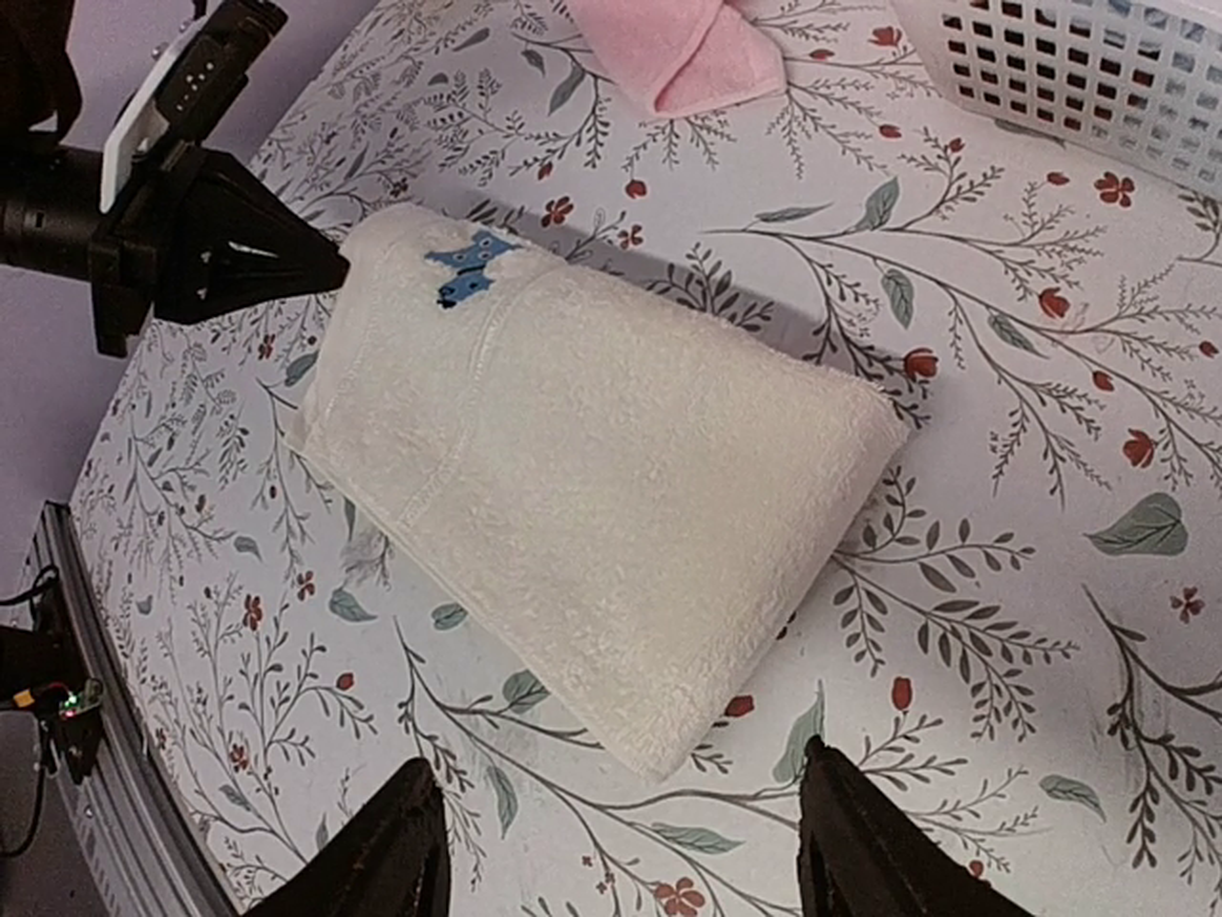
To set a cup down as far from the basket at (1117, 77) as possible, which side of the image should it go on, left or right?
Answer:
left
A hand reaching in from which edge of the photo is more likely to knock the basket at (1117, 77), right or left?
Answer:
right
